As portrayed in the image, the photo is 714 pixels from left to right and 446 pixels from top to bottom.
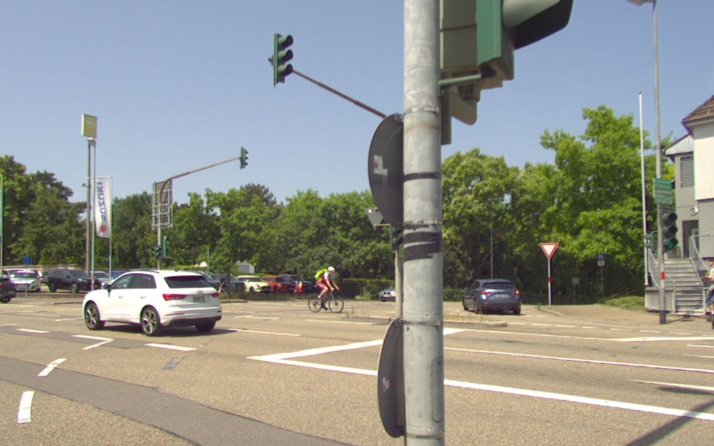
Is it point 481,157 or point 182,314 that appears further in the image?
point 481,157

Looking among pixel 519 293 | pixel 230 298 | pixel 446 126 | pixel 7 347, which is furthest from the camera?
pixel 519 293

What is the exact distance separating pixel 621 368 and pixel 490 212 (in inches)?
2108

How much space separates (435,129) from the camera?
2919 millimetres

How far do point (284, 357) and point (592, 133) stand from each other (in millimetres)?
32303

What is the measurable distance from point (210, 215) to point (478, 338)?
3166cm

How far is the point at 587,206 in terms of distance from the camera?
34.7 meters

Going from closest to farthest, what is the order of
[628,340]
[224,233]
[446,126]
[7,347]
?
[446,126]
[7,347]
[628,340]
[224,233]

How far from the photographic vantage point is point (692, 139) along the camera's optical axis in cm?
2613

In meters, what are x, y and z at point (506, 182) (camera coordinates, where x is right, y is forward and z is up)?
(15.22, 62.09, 3.96)

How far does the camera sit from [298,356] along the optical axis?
34.1ft

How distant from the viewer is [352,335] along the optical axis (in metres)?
14.2

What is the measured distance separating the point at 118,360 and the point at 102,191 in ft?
107

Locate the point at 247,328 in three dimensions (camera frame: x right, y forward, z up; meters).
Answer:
(-3.01, 16.02, -2.83)

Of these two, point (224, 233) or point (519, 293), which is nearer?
point (519, 293)

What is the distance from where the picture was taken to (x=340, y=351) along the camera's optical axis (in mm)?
11094

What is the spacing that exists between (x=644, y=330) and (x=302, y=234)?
33.0 m

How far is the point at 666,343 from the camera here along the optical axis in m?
12.4

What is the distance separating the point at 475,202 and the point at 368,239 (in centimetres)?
1577

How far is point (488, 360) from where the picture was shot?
33.1 feet

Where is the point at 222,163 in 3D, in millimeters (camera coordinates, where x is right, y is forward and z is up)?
(-6192, 27084, 2643)

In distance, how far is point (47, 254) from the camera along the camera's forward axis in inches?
2580

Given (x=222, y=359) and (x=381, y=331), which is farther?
(x=381, y=331)
